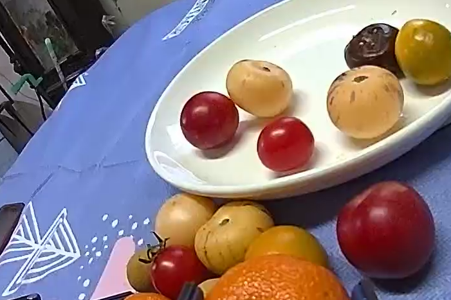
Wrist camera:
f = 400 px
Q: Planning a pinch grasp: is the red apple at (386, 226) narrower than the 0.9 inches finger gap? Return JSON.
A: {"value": false}
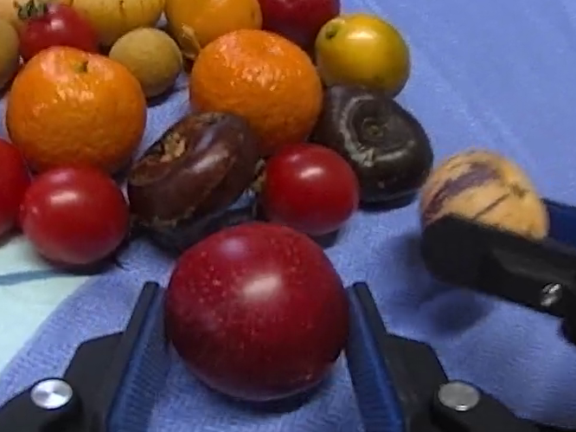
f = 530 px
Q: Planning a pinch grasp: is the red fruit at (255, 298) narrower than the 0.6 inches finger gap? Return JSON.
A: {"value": false}
